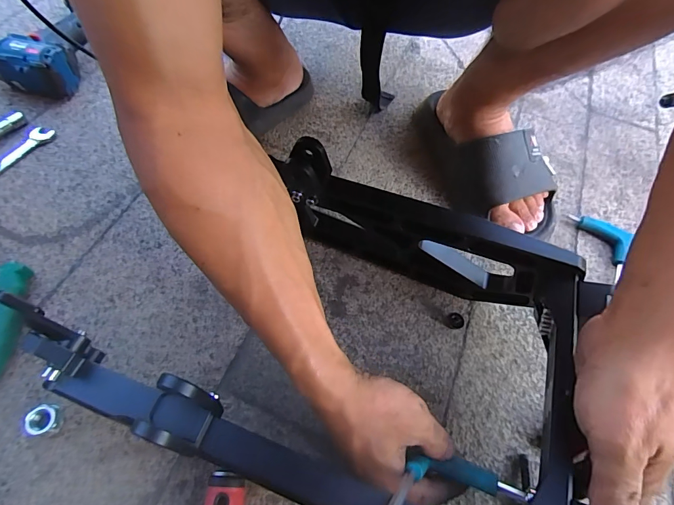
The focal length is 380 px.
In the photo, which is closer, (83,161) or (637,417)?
(637,417)

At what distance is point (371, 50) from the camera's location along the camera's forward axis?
44.1 centimetres

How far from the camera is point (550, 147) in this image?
569mm

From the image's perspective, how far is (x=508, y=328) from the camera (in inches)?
16.46

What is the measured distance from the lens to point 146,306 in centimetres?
38.0

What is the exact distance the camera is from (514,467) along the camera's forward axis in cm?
35.0

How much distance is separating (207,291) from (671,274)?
14.36 inches

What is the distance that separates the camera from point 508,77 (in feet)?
1.198

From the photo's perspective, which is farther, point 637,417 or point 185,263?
point 185,263

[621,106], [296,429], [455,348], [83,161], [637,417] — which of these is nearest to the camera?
[637,417]

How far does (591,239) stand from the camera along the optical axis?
489 mm

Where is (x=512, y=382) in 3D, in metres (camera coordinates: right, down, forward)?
(0.170, 0.128, 0.389)

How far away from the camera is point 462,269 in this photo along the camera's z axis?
1.303ft

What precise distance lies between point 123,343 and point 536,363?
412mm

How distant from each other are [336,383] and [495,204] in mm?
295

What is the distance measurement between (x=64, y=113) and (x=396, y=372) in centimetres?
53.3

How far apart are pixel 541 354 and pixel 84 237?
50.5 centimetres

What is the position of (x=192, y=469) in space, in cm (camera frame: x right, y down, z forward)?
(-12.3, 18.4, 31.6)

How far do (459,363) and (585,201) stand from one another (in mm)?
297

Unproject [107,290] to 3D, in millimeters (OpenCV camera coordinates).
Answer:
(-239, 40, 381)

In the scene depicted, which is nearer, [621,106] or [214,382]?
[214,382]

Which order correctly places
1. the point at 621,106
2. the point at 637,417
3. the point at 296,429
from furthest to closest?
the point at 621,106
the point at 296,429
the point at 637,417
